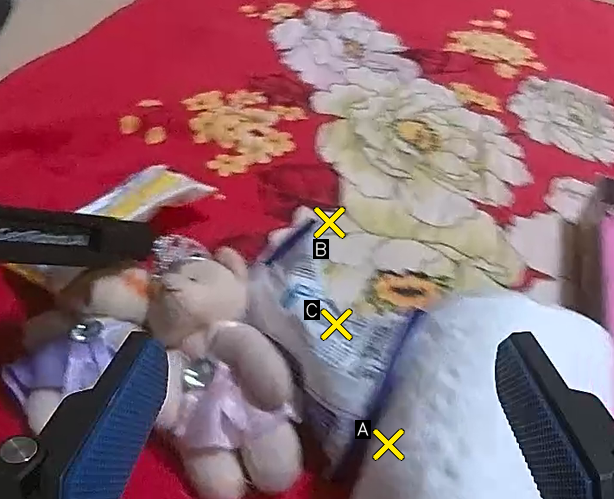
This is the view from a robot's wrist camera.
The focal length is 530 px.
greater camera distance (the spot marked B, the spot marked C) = The spot marked B.
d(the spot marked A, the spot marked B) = 16.5 centimetres.
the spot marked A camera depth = 15.9 centimetres.
